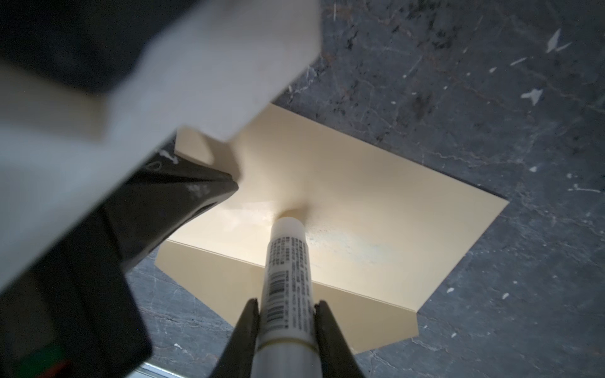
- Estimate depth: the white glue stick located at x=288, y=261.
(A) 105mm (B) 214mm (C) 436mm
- (A)
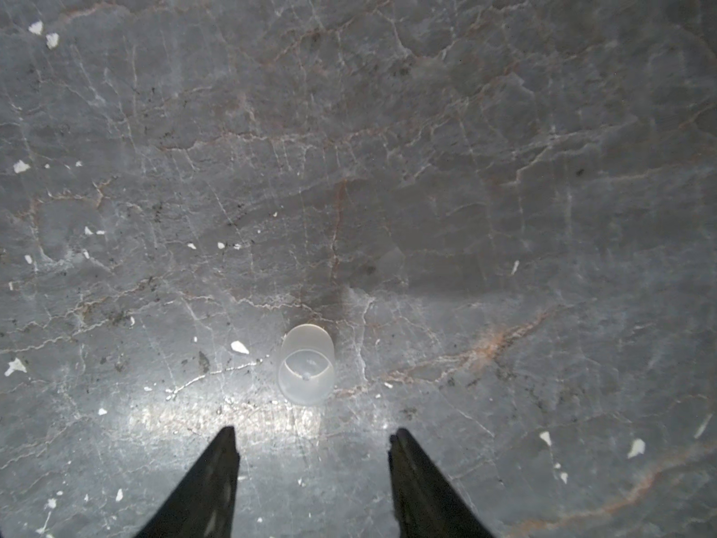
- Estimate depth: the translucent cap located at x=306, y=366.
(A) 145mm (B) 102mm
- (A)
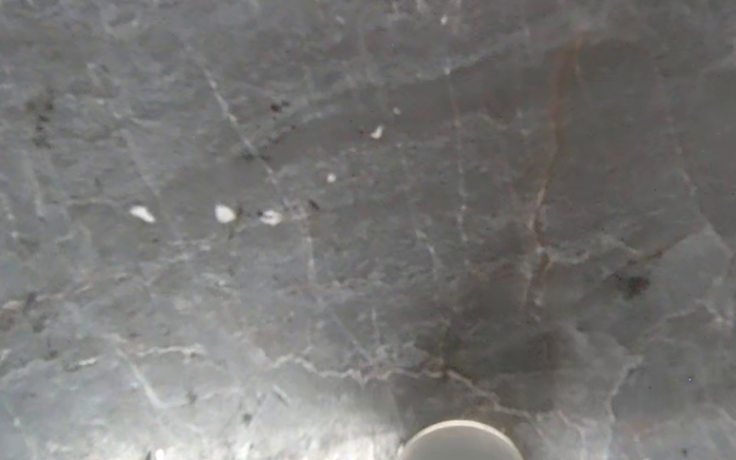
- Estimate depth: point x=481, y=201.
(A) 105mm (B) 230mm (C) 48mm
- (A)
